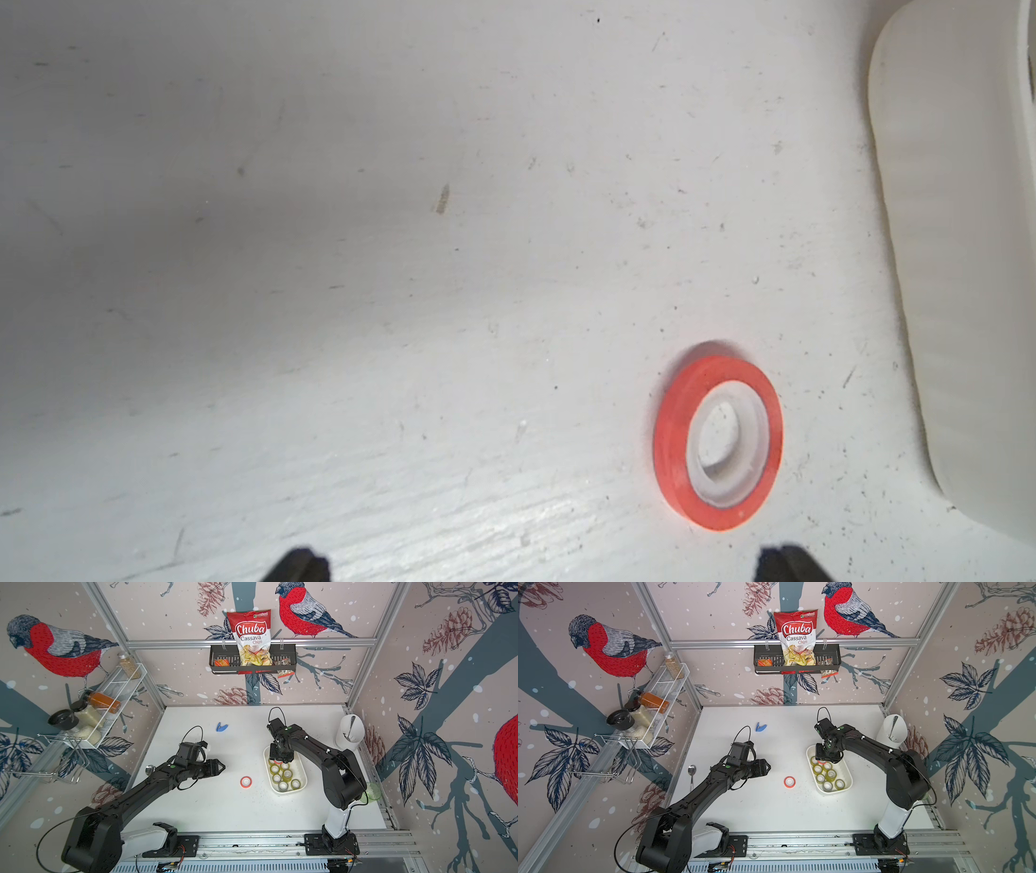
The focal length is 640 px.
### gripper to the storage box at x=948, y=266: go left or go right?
right

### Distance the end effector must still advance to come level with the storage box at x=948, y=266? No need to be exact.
approx. 149 mm

